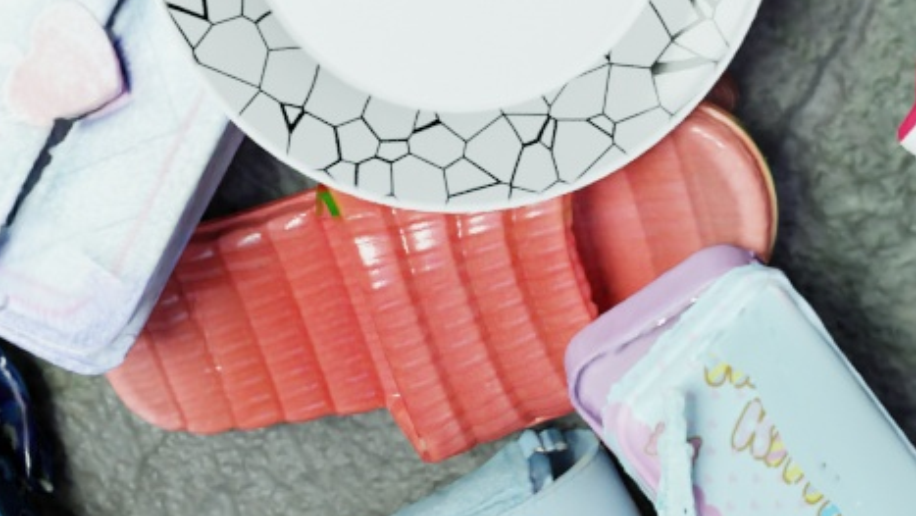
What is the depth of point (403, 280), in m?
0.564
